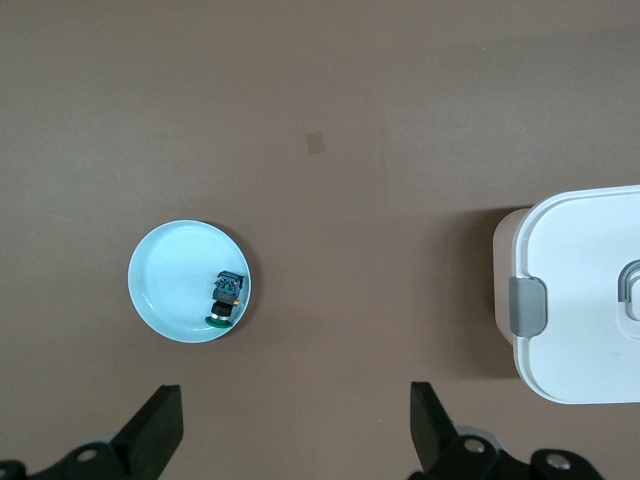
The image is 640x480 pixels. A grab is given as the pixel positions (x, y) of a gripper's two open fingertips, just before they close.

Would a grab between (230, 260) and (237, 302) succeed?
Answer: No

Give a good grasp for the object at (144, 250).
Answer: [[213, 282], [249, 279]]

